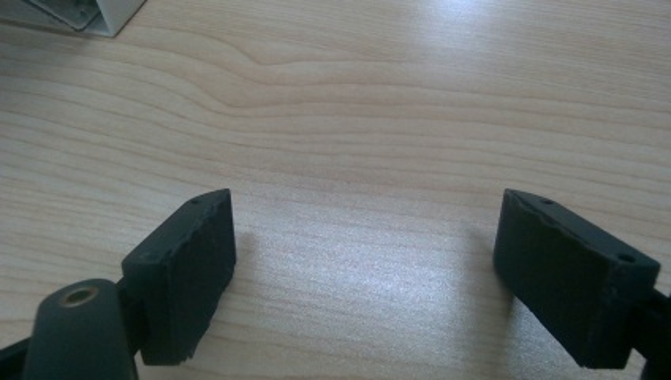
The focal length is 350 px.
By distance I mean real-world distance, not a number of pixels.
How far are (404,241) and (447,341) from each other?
3.1cm

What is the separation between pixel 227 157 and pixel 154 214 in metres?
0.031

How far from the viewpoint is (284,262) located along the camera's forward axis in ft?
0.350

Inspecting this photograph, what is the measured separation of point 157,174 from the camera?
0.121 meters

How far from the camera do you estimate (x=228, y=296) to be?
10.2cm

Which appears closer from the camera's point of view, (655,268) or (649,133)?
(655,268)

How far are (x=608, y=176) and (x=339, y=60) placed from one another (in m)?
0.111

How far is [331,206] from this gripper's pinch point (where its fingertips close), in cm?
1.0

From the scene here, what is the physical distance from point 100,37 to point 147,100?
0.161 feet

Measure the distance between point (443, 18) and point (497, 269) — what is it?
4.64 inches

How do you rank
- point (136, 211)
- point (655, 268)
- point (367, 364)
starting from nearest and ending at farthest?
point (655, 268)
point (367, 364)
point (136, 211)

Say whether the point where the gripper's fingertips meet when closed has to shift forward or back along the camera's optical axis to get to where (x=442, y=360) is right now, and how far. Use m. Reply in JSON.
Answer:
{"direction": "back", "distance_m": 0.018}

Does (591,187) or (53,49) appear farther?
(53,49)

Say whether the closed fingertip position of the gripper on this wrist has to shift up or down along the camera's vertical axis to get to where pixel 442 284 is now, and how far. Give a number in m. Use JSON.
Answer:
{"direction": "down", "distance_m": 0.022}

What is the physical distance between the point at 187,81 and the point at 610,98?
172 mm

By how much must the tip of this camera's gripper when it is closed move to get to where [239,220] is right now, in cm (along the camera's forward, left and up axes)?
(0.1, 4.0, -0.4)

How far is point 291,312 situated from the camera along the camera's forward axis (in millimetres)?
100

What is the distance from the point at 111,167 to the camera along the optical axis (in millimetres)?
122

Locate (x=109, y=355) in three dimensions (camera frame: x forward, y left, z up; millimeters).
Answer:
(47, 31, -23)

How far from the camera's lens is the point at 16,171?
12.1 centimetres

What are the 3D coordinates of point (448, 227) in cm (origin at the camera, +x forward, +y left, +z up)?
(11.3, -3.7, -1.2)

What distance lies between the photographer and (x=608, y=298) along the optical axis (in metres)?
0.060

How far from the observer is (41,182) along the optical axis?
0.390 ft

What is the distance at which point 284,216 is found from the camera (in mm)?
114

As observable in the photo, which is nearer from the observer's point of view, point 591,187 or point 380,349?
point 380,349

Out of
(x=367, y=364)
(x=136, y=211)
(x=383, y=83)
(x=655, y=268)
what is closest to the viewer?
(x=655, y=268)

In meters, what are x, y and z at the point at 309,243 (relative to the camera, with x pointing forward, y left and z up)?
(0.110, 0.008, -0.017)
